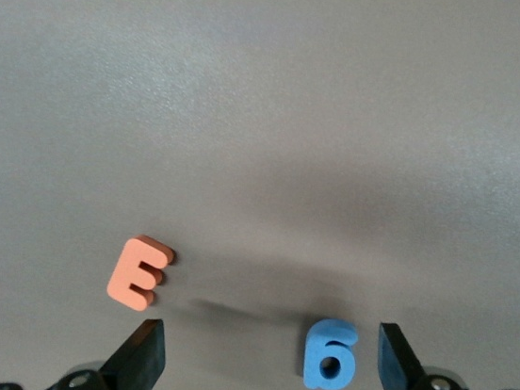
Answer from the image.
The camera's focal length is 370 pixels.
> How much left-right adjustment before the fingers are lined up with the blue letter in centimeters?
Right by 2.7 centimeters.
